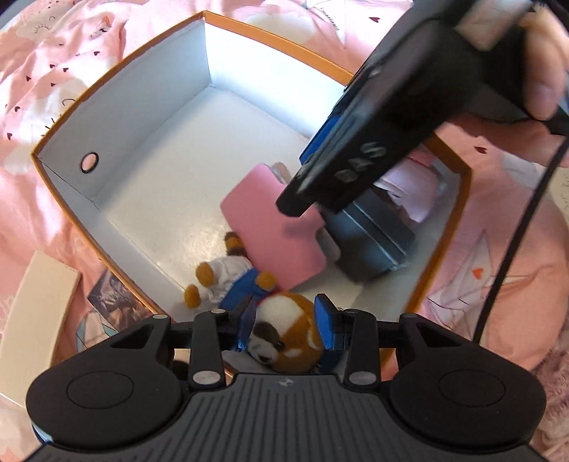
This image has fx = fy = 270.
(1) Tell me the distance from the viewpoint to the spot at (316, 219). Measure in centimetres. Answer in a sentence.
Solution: From where the picture was taken, the spot at (316, 219) is about 20.3 centimetres away.
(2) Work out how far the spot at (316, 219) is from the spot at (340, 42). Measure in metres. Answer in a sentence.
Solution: distance from the spot at (316, 219) to the spot at (340, 42) is roughly 0.288 metres
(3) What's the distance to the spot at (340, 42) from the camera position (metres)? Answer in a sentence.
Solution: From where the picture was taken, the spot at (340, 42) is about 0.299 metres away.
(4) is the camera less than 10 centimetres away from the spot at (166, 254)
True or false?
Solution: False
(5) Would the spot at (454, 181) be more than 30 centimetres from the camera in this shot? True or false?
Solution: False
